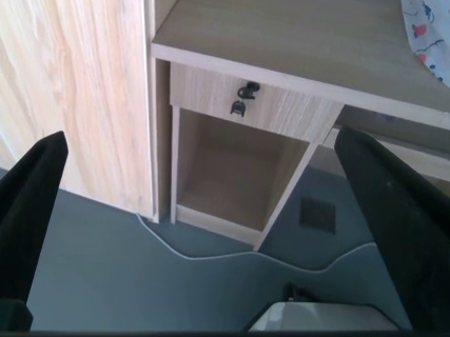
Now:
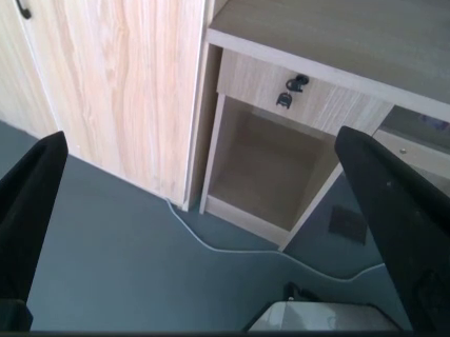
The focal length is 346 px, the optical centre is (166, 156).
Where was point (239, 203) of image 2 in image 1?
[209, 209]
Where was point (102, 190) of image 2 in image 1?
[69, 211]
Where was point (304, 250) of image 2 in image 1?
[278, 246]
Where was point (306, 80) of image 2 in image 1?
[257, 87]
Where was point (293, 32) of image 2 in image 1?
[238, 39]
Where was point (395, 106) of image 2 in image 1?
[346, 106]
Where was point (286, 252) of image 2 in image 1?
[261, 251]
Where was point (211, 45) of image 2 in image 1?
[157, 60]
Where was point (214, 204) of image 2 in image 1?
[184, 213]
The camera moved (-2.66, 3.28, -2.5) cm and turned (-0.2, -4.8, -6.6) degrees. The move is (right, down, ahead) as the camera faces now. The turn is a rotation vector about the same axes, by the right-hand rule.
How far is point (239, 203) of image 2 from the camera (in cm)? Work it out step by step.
Match in image 1: (209, 209)
Lens distortion: small
Without the rotation = (209, 209) rotated by (0.2, 4.8, 6.6) degrees = (232, 215)
Disparity in y = 215 - 203 = 12 px
Pixels from centre = 215 - 156 = 59 px
Depth = (focal length * move down - pixels from centre * move ahead) / disparity = (346 * 3.28 - 59 * (-2.5)) / 12 = (1134.88 - (-147.5)) / 12 = 1282.38 / 12 = 106.9 cm
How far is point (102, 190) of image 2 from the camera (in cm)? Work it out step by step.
Match in image 1: (69, 211)
Lens distortion: small
Without the rotation = (69, 211) rotated by (0.2, 4.8, 6.6) degrees = (94, 199)
Disparity in y = 199 - 190 = 9 px, too small to triangulate
Depth: about 124.5 cm
